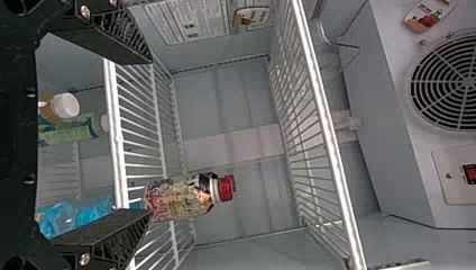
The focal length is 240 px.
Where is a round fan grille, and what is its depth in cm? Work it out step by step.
Location: (449, 79)
Endpoints: (442, 43), (442, 127)
Size in pixels = 127 − 43 = 84 px
Real size ≈ 14.6 cm
Distance from the camera = focal length × real size / size in pixels = 240 × 14.6 / 84 = 41.7 cm
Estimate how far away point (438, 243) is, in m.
0.379
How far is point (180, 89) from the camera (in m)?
0.692
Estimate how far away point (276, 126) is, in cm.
65.6
